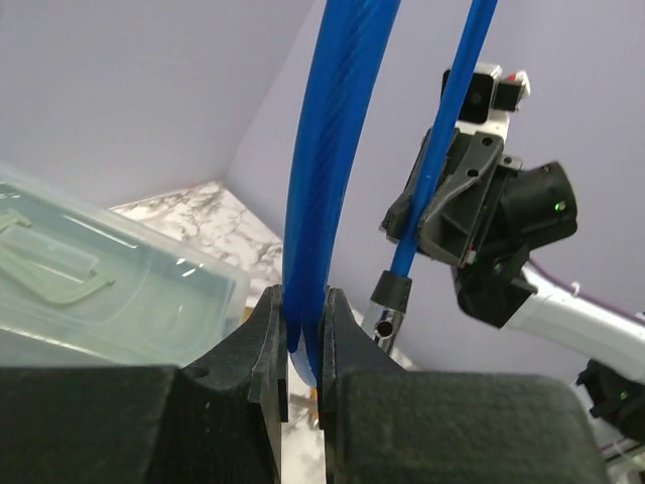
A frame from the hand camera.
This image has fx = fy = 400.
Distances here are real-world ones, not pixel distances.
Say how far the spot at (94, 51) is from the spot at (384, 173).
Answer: Around 22 inches
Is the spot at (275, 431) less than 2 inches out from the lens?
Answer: No
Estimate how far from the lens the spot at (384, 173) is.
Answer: Around 34 inches
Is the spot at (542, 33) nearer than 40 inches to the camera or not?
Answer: Yes
